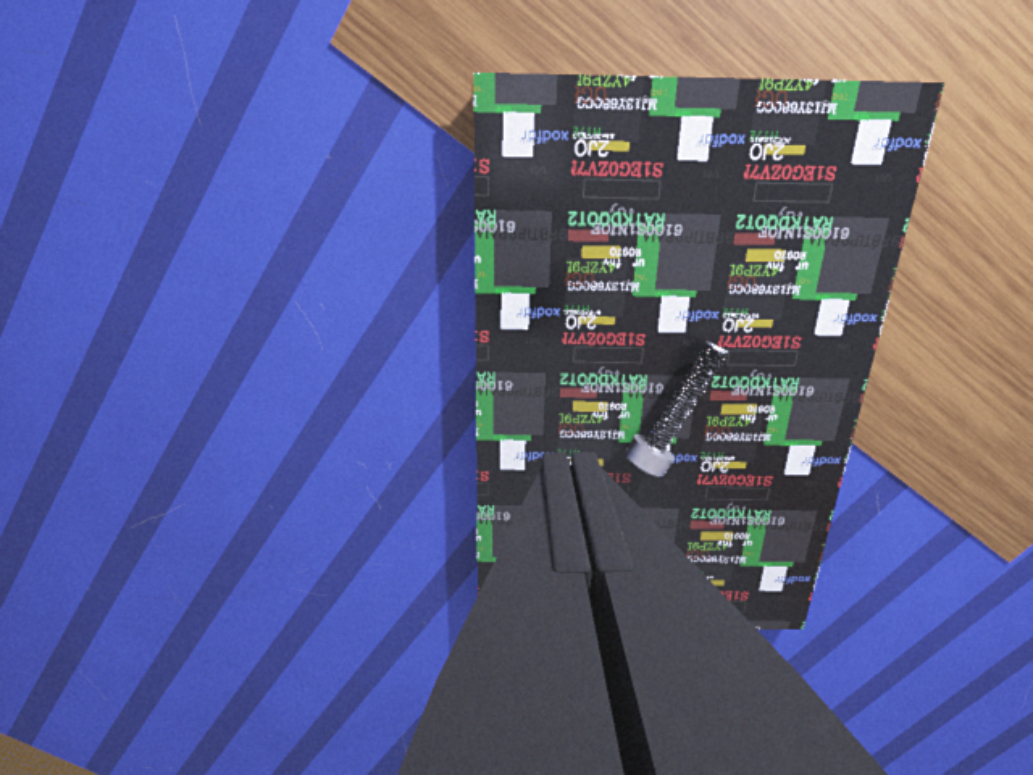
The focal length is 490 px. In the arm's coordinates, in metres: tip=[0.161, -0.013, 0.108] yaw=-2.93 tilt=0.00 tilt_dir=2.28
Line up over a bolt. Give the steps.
Bolt: pixel (673, 415)
Spot straight below the gripper: (543, 362)
Gap right in the picture ≈ 0.053 m
Gap up in the picture ≈ -0.020 m
Picture right, in the arm's axes = (cos(yaw), sin(yaw)) = (cos(-2.93), sin(-2.93)) = (-0.978, -0.210)
Picture up, in the arm's axes = (-sin(yaw), cos(yaw)) = (0.210, -0.978)
Move = gap right × picture right + gap up × picture up = 0.053 × (-0.978, -0.210) + (-0.020) × (0.210, -0.978) = (-0.056, 0.008) m
New position = tip + move = (0.161, -0.013) + (-0.056, 0.008) = (0.105, -0.005) m
Length of the move = √((-0.056)² + 0.008²) = 0.057 m
Lined up to begin with (within 0.02 m)? 0.057 ≥ 0.02, so no
